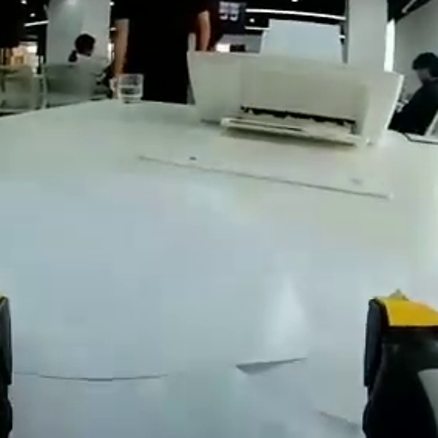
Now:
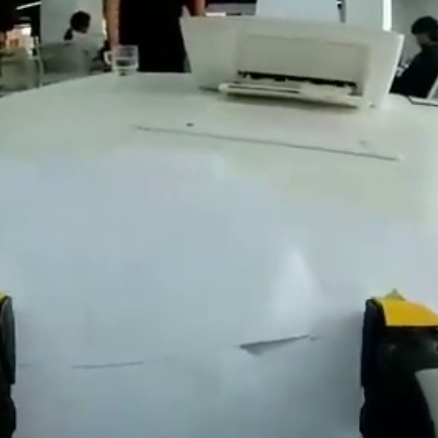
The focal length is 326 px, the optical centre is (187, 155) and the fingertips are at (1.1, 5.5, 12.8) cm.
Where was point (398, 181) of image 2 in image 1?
[392, 217]
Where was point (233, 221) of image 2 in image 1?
[231, 252]
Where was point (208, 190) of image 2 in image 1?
[209, 223]
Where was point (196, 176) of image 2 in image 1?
[195, 207]
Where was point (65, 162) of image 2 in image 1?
[70, 188]
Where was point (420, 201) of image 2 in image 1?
[411, 237]
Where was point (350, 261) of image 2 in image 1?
[343, 290]
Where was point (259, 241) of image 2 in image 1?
[256, 272]
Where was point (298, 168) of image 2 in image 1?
[295, 205]
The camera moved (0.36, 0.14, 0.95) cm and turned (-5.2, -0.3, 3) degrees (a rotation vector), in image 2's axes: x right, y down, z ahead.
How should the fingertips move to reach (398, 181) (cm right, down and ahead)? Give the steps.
Same point in image 1: (392, 217)
Lens distortion: too large to triangulate
Estimated depth ≈ 22.9 cm
Right of the camera ≈ 17.5 cm
Down from the camera ≈ 2.1 cm
From the fingertips = (right, down, depth) − fingertips = (17.5, 2.1, 22.9) − (1.1, 5.5, 12.8) = (16.4, -3.4, 10.1) cm
Between the fingers? no
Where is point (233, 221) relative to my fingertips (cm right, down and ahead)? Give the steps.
Same point in image 1: (231, 252)
Lens distortion: small
Without the rotation = (231, 252) rotated by (5.2, 0.3, -3) degrees = (236, 218)
Shift in x = 236 − 233 = 3 px, too small to triangulate
Estimated depth ≈ 18.2 cm
Right of the camera = (x − centre x) × depth ÷ focal length = (233 − 187) × 18.2 ÷ 326 = 2.6 cm
Down from the camera = (y − centre y) × depth ÷ focal length = (221 − 155) × 18.2 ÷ 326 = 3.7 cm
From the fingertips = (right, down, depth) − fingertips = (2.6, 3.7, 18.2) − (1.1, 5.5, 12.8) = (1.5, -1.8, 5.4) cm
Between the fingers? no
